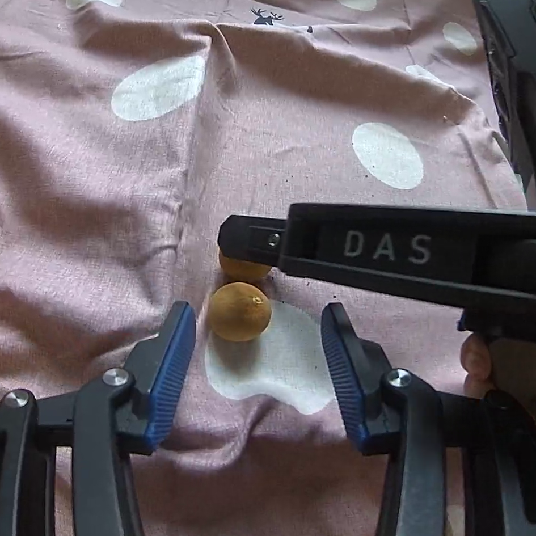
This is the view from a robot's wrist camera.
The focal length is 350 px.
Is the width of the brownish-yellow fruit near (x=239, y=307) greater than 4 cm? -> no
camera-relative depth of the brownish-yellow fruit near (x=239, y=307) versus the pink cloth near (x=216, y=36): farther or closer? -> closer
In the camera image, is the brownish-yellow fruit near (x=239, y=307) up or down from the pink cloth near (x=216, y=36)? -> down
